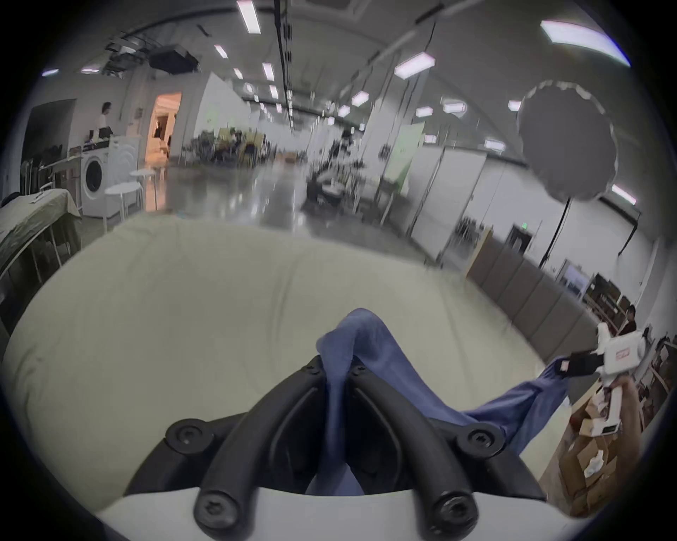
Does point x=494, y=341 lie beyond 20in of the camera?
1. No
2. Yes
2. Yes
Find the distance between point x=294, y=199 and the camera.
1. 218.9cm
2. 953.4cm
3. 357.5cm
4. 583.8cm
3. 357.5cm
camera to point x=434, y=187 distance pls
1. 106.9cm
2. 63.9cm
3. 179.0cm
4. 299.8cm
4. 299.8cm
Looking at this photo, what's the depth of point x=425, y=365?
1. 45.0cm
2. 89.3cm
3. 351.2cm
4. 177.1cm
1. 45.0cm
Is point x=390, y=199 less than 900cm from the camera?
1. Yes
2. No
1. Yes
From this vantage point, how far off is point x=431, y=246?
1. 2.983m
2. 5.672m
1. 2.983m
